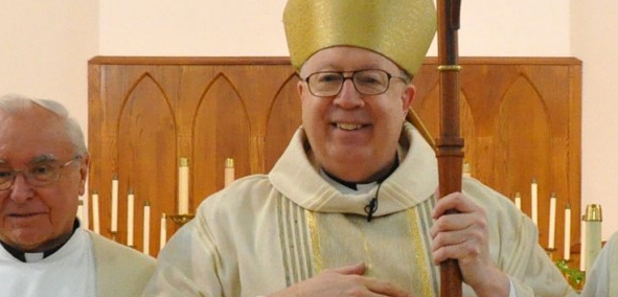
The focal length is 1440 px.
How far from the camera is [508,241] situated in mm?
3920

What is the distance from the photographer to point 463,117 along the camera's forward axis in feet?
31.3

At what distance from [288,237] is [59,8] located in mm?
5854

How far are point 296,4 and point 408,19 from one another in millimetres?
345

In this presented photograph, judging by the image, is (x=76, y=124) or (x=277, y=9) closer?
(x=76, y=124)

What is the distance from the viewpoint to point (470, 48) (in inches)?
377

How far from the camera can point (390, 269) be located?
386cm

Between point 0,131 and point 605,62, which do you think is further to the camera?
point 605,62

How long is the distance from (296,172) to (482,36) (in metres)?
5.78

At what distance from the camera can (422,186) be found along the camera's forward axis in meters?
3.97

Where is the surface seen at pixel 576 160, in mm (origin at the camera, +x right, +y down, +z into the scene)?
(1757, 79, 9385)

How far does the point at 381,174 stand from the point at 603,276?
766mm

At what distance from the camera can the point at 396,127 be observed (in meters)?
3.86

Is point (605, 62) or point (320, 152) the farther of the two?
point (605, 62)

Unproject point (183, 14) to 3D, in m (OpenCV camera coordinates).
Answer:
(-0.84, -0.90, 9.63)

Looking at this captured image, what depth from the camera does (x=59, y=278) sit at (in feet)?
13.7

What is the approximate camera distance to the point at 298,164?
3.99 metres

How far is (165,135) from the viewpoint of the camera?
9405 mm

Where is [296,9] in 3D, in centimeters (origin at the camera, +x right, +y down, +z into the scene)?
(-4, -40, 412)

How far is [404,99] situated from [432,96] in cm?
543

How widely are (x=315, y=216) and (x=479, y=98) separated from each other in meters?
5.61
